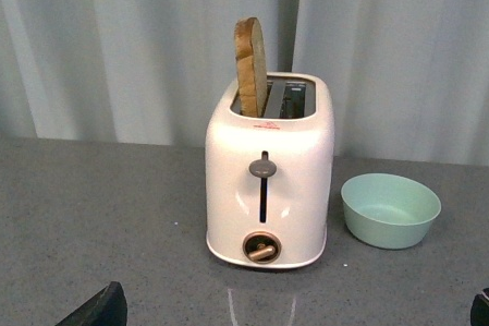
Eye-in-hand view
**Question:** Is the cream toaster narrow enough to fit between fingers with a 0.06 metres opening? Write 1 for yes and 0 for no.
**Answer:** 0

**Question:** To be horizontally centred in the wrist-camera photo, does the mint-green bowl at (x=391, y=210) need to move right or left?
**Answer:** left

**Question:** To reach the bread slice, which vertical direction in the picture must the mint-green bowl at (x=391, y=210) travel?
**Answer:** up

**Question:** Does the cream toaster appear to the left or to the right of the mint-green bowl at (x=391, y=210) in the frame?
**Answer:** left

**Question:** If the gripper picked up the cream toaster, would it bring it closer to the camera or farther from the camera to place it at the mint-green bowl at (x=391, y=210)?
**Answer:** farther

